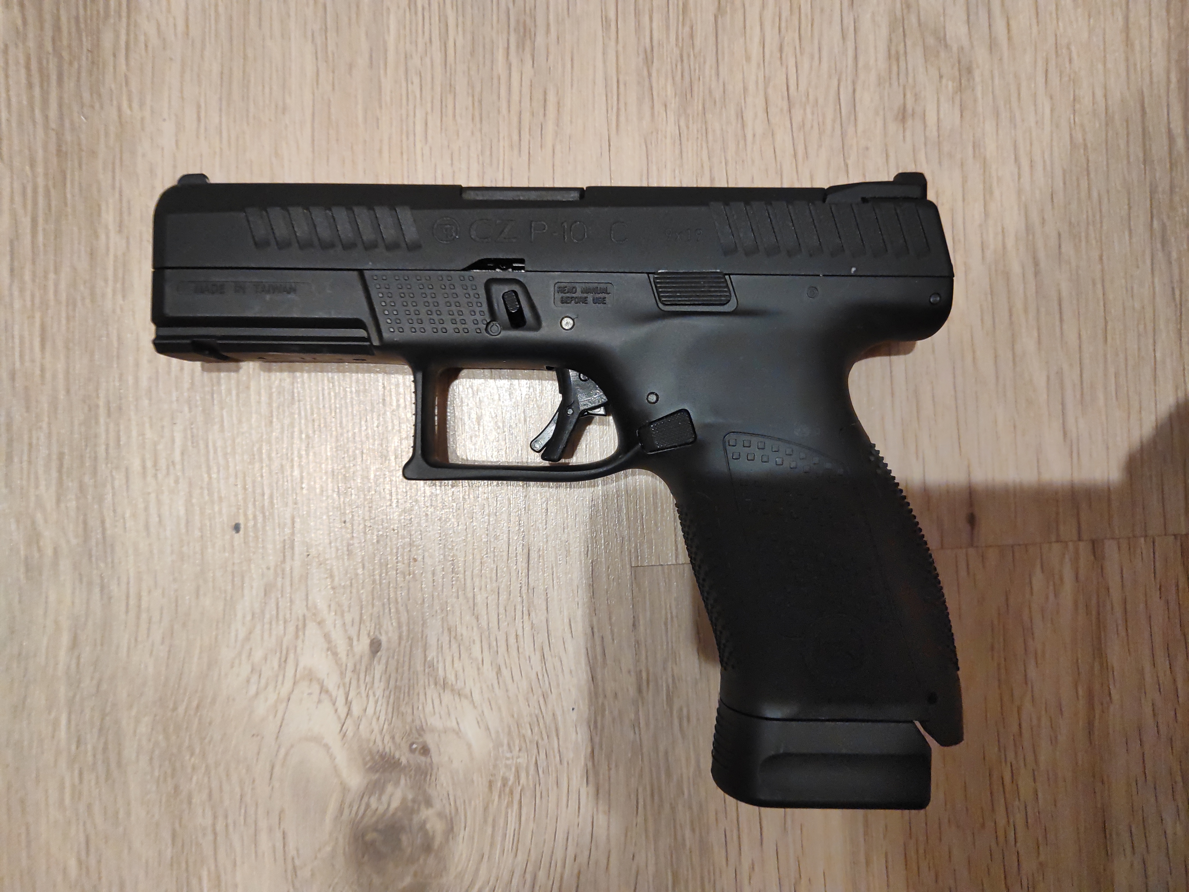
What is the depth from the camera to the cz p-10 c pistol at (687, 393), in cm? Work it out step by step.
Edge pixels: (154, 305), (952, 305)
Real span parallel to the image plane ≈ 19.4 cm
Apparent span = 952 - 154 = 798 px
Focal length ≈ 790 px
Distance = focal length * real span / apparent span = 790 * 19.4 / 798 = 19.2 cm
